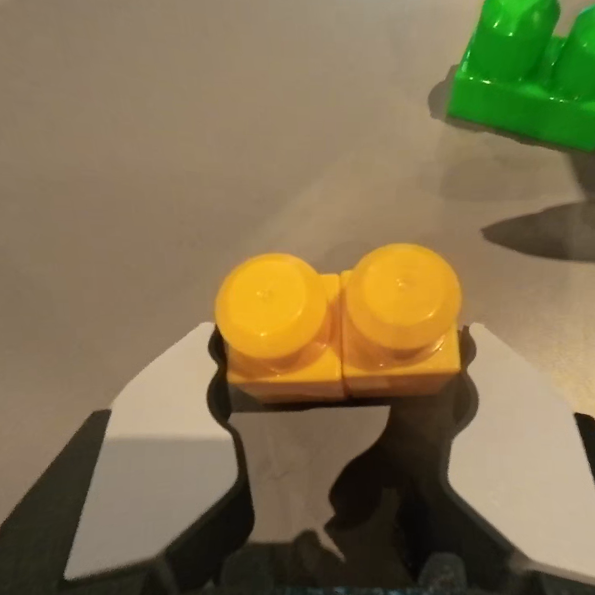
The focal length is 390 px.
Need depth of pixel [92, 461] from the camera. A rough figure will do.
~0.08 metres
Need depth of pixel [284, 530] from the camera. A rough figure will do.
~0.12 metres
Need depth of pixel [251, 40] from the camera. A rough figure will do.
~0.21 metres
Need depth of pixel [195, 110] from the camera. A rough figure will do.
~0.20 metres
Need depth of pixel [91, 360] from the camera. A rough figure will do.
~0.16 metres
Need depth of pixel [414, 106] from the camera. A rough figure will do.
~0.18 metres
